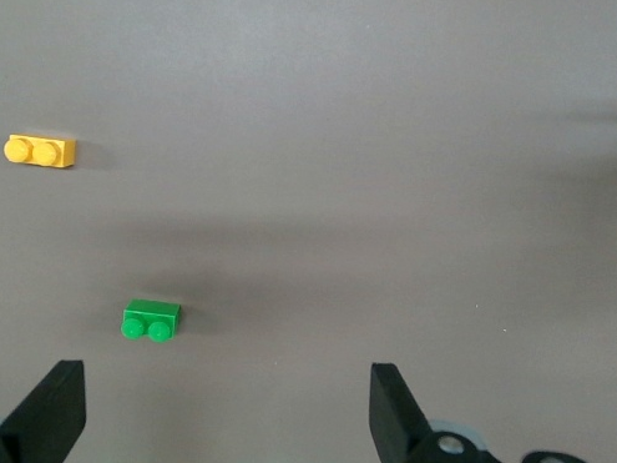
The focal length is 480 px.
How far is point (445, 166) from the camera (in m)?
0.606
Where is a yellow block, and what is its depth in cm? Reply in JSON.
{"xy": [34, 150], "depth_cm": 54.3}
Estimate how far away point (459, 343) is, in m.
0.645
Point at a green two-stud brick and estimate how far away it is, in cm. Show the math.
Position in the image: (155, 318)
Endpoints: (123, 317), (178, 323)
Size in the image = √((178 - 123)² + (323 - 317)²) = 55 px
Actual size ≈ 6.6 cm
Distance from the camera = focal length × actual size / size in the image = 480 × 6.6 / 55 = 57.6 cm
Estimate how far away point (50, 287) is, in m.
0.618
